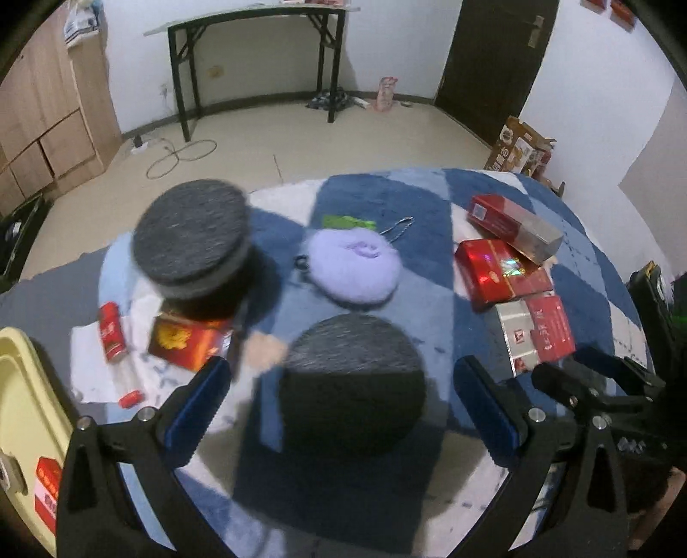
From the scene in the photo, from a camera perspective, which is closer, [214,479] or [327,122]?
[214,479]

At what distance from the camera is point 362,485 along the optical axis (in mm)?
126

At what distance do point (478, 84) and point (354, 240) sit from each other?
1962 mm

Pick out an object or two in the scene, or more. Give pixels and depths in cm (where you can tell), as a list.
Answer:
- pale yellow bin (21, 408)
- black folding table (257, 12)
- red can (110, 337)
- small red box (184, 343): 13.0 cm
- purple plush keychain (353, 267): 16.4 cm

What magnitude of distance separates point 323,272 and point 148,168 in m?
1.329

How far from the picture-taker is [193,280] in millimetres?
104

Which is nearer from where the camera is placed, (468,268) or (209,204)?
(209,204)

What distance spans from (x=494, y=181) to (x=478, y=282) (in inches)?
8.03

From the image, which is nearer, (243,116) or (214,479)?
(214,479)

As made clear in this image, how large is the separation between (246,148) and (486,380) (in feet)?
4.203

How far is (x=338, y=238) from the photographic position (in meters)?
0.172

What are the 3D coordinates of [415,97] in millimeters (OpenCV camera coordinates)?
(576, -1443, 1639)

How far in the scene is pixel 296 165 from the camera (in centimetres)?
102.1

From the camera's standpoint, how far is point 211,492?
11.0 cm

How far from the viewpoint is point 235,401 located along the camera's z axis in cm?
14.2

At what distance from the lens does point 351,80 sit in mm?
1423

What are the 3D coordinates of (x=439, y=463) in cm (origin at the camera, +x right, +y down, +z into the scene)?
(6.3, 11.7, 13.5)

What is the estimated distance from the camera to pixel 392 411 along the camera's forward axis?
0.118 meters
